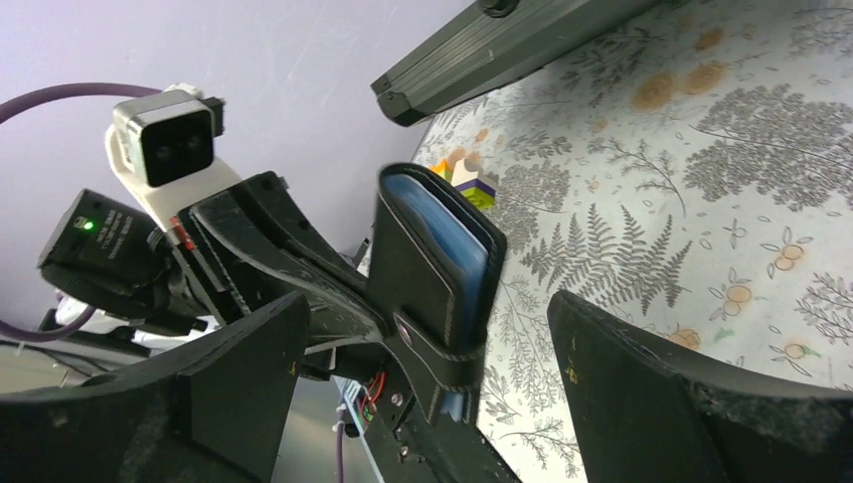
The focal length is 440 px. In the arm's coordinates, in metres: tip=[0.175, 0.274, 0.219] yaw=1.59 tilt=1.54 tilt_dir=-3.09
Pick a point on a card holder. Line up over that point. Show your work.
Card holder: pixel (440, 247)
Spot straight below the gripper: (451, 309)
Gap right in the picture: about 0.007 m, after correcting for the viewing angle (in raw pixels, the point is left of the landing spot)
Gap up in the picture: about 0.019 m
Picture right, in the arm's axes = (cos(yaw), sin(yaw)) = (cos(1.59), sin(1.59)) = (-0.019, 1.000)
Picture up, in the arm's axes = (-sin(yaw), cos(yaw)) = (-1.000, -0.019)
Move = gap right * picture right + gap up * picture up = 0.007 * (-0.019, 1.000) + 0.019 * (-1.000, -0.019) = (-0.019, 0.007) m
Target = tip + move = (0.175, 0.274) + (-0.019, 0.007) = (0.156, 0.281) m
Length of the move = sqrt((-0.019)^2 + 0.007^2) = 0.02025 m
Lined up already (within 0.02 m)? 0.02025 >= 0.02, so no
